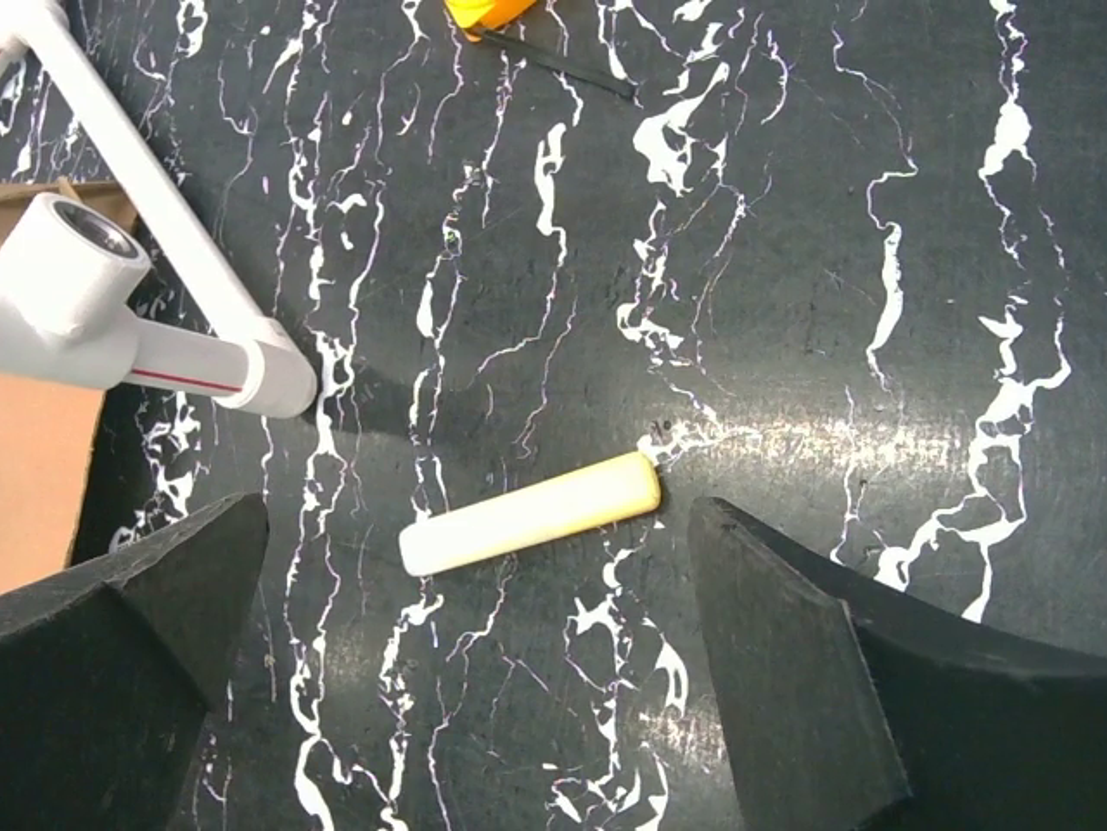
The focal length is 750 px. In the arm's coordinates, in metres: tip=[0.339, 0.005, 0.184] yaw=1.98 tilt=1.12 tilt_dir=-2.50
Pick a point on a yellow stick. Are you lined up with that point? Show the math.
Yellow stick: at (531, 513)
Spot straight below the gripper: (662, 540)
Gap right in the picture ≈ -0.051 m
Gap up in the picture ≈ 0.011 m
Picture right, in the arm's axes = (cos(yaw), sin(yaw)) = (cos(1.98), sin(1.98)) = (-0.398, 0.917)
Picture up, in the arm's axes = (-sin(yaw), cos(yaw)) = (-0.917, -0.398)
Move = gap right × picture right + gap up × picture up = -0.051 × (-0.398, 0.917) + 0.011 × (-0.917, -0.398) = (0.010, -0.051) m
New position = tip + move = (0.339, 0.005) + (0.010, -0.051) = (0.349, -0.046) m
Length of the move = √(0.010² + (-0.051)²) = 0.052 m
Lined up (within 0.02 m)? 0.052 ≥ 0.02, so no
